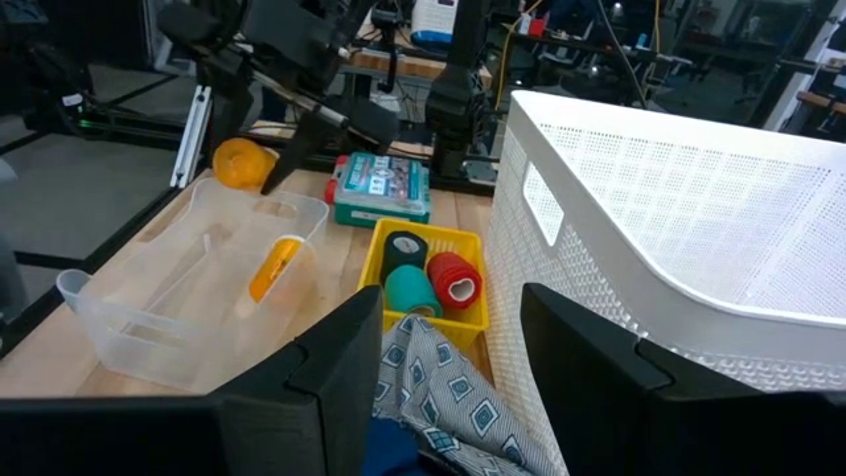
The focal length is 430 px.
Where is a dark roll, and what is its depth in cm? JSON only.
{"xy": [403, 247], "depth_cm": 44.2}
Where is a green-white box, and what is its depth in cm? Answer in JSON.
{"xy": [381, 188], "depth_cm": 57.0}
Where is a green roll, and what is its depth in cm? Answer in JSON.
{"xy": [413, 290], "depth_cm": 39.9}
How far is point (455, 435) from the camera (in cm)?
27.1
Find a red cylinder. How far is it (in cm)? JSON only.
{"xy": [456, 280], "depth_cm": 39.0}
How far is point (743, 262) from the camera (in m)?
0.477
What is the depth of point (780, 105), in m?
3.502
